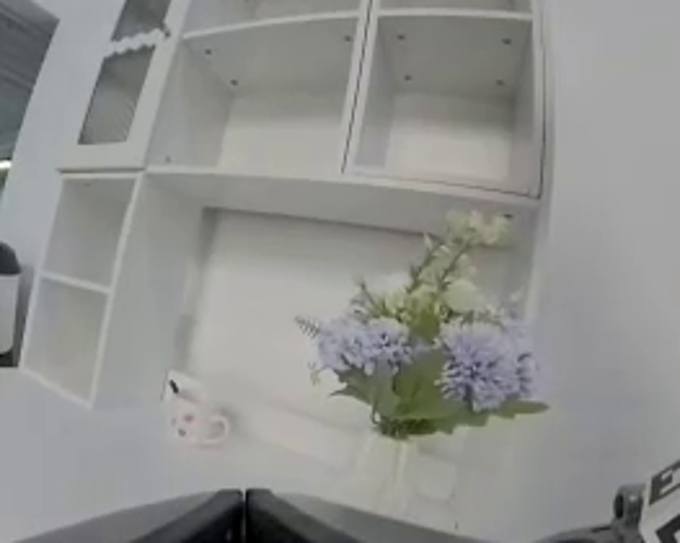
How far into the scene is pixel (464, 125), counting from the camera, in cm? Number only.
80.0

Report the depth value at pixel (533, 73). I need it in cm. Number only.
55.7

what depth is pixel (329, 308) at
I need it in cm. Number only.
84.6

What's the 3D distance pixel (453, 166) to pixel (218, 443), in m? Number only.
0.717

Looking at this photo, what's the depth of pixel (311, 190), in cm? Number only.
65.5

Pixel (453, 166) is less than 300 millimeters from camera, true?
No

